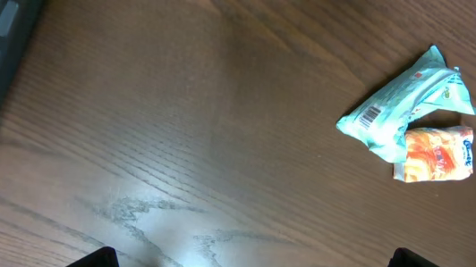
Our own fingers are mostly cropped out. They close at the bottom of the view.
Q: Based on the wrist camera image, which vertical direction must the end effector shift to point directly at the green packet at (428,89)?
up
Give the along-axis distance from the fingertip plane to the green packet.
approximately 19.3 cm
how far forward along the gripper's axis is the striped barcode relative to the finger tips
approximately 20.0 cm
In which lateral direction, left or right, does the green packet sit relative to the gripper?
right
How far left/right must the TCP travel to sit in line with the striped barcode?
11.5 cm right
